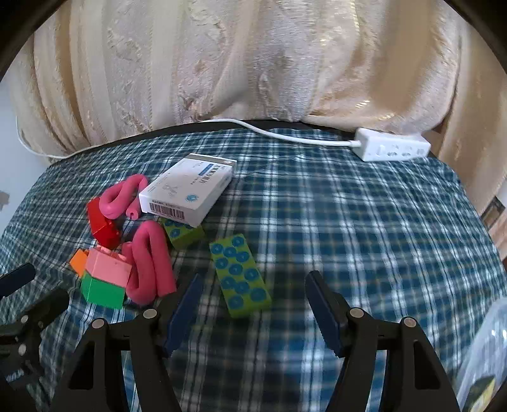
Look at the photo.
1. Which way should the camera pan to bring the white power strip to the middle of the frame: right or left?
right
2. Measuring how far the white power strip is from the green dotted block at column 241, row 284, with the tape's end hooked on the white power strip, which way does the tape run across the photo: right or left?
left
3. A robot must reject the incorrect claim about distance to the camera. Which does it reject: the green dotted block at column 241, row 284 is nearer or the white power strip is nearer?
the white power strip is nearer
